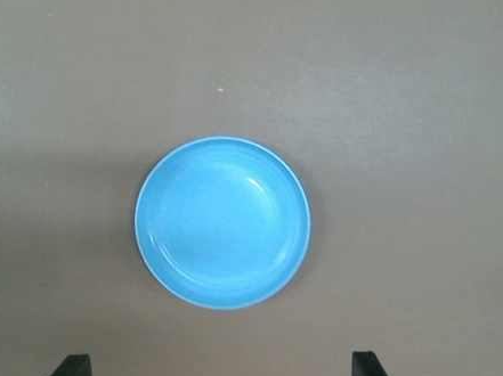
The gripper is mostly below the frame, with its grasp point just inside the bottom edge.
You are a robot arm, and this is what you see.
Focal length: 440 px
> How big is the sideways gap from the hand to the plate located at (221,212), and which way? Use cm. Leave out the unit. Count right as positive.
-2.0
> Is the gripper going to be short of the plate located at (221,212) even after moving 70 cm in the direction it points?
No.
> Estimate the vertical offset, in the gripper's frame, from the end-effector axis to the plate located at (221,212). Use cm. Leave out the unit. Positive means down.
-0.5
